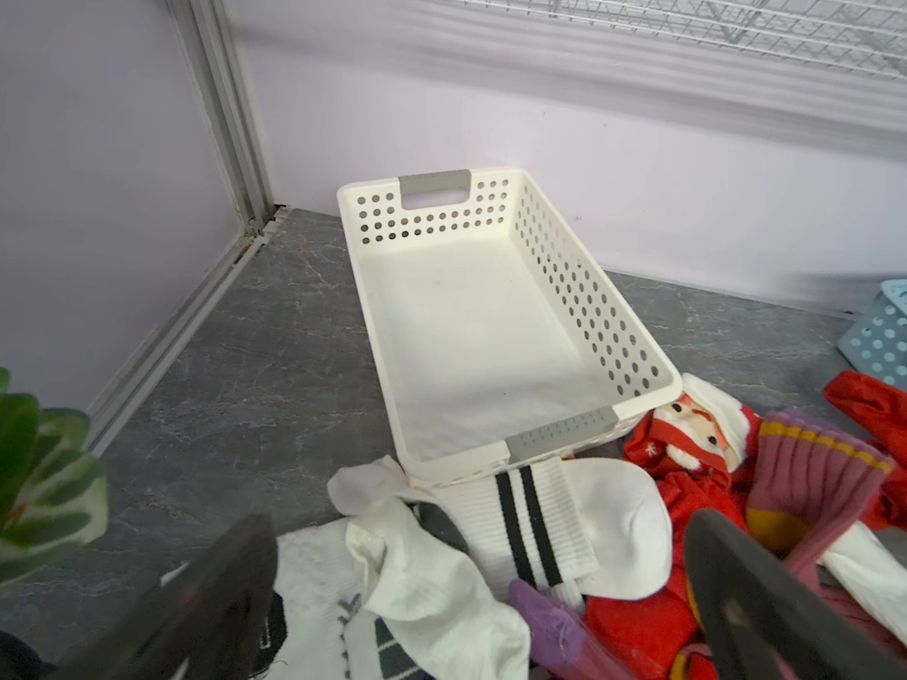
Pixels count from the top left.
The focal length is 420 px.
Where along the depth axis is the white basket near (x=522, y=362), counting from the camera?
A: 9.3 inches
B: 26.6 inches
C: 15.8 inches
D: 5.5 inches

C: 15.8 inches

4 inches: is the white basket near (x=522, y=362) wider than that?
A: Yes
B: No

A: Yes

